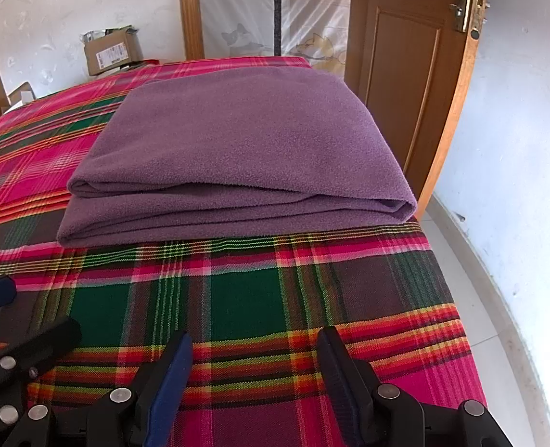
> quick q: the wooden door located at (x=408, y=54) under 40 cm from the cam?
No
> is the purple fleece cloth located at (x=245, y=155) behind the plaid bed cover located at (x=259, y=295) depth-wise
Yes
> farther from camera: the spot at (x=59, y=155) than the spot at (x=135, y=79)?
No
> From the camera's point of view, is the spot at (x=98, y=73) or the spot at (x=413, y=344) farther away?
The spot at (x=98, y=73)
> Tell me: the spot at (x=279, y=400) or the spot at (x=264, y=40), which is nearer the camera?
The spot at (x=279, y=400)
